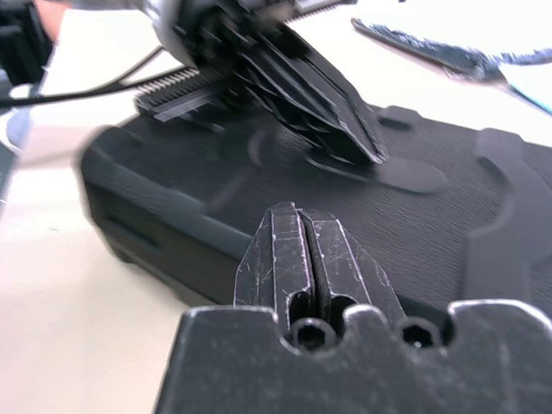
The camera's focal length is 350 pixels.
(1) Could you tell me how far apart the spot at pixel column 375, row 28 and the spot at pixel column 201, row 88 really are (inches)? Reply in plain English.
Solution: A string stretched from the spot at pixel column 375, row 28 to the spot at pixel column 201, row 88 would measure 16.0 inches.
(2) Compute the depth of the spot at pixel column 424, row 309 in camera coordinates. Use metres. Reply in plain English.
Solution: The estimated depth of the spot at pixel column 424, row 309 from the camera is 0.103 metres.
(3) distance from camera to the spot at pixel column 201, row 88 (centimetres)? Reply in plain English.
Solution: The distance between the lens and the spot at pixel column 201, row 88 is 16.6 centimetres.
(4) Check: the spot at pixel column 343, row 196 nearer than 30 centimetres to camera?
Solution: Yes.
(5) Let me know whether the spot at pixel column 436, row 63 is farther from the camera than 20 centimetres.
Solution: Yes.
